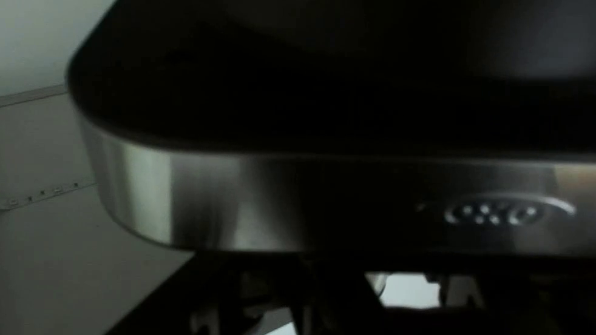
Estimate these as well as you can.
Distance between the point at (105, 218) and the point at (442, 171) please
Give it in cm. About 32.0 cm.
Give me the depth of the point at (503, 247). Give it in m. About 0.081 m.
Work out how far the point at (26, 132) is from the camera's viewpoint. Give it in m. About 0.400 m.
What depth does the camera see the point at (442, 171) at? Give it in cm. About 7.1 cm.
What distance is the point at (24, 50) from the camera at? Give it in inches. About 16.4 in.
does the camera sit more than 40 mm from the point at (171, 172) Yes.
